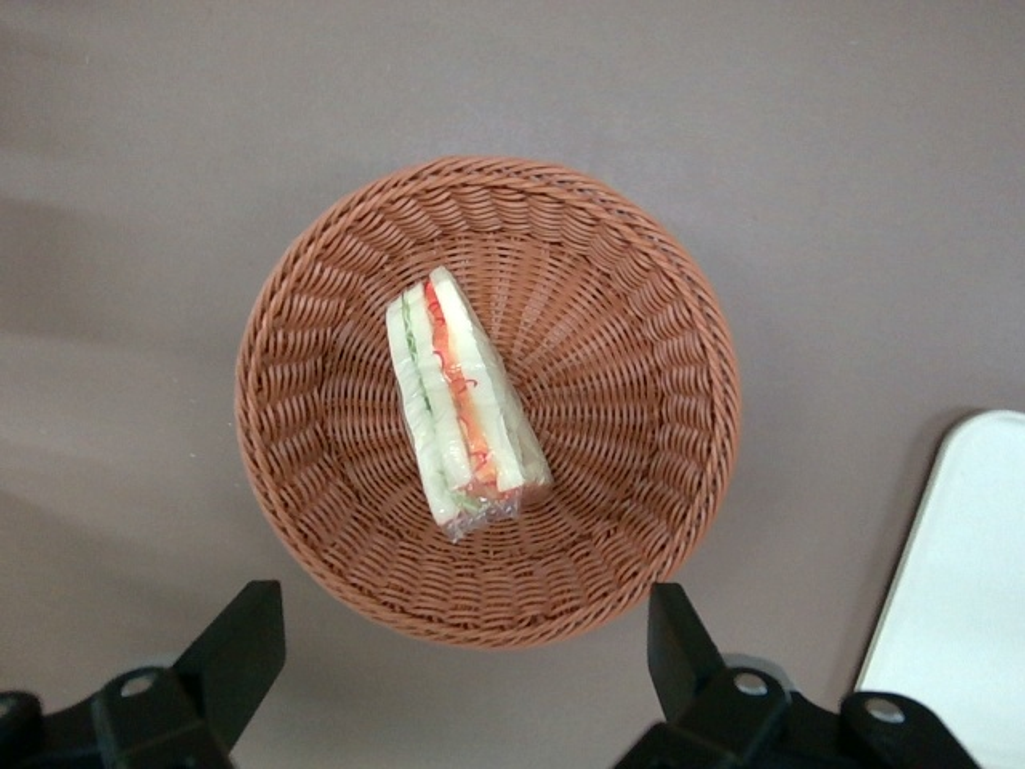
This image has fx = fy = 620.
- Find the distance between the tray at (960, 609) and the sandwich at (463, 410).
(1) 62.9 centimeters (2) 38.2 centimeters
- (2)
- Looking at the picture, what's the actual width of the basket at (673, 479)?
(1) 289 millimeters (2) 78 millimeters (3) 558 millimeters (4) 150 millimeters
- (1)
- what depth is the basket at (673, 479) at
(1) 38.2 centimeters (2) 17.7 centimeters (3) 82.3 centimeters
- (1)
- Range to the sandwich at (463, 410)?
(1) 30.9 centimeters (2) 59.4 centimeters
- (1)
